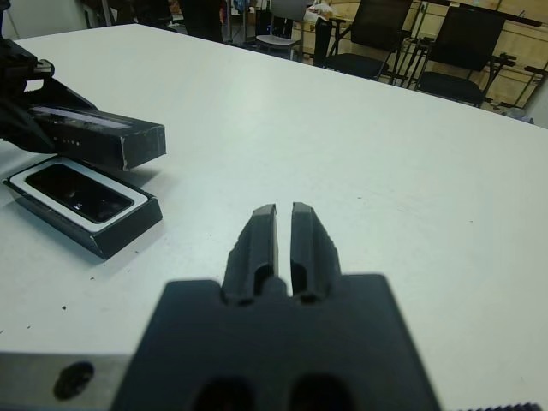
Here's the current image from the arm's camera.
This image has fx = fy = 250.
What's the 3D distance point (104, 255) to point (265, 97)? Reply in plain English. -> About 34.2 centimetres.
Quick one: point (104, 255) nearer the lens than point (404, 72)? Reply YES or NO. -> YES
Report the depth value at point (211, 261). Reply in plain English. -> Maybe 17.4 centimetres.
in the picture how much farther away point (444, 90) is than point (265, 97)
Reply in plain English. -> That's about 150.0 centimetres.
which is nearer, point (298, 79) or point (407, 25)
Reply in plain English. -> point (298, 79)
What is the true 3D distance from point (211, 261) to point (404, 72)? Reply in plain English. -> Roughly 275.7 centimetres.
